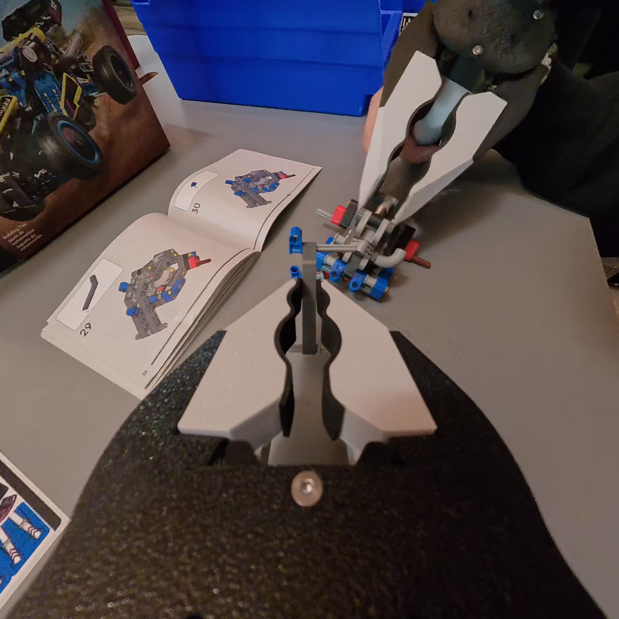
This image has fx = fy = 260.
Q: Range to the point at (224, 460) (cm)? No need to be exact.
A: 6 centimeters.
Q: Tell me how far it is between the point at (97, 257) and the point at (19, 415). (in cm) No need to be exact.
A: 13 centimeters.
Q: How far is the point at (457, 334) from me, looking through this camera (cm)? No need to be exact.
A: 18 centimeters.
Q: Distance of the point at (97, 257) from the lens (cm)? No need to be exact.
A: 23 centimeters.
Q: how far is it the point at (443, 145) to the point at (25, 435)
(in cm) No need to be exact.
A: 32 centimeters.
